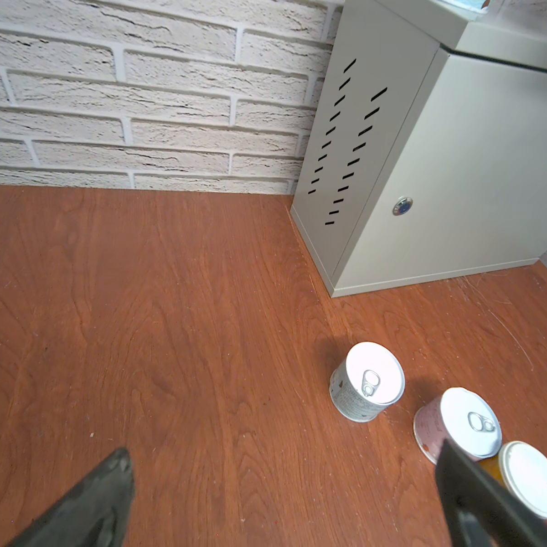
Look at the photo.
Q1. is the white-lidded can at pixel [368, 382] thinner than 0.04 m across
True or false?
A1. False

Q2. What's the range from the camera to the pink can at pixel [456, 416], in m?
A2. 0.362 m

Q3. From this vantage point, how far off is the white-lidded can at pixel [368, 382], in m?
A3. 0.366 m

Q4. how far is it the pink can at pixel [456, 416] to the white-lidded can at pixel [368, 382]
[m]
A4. 0.110 m

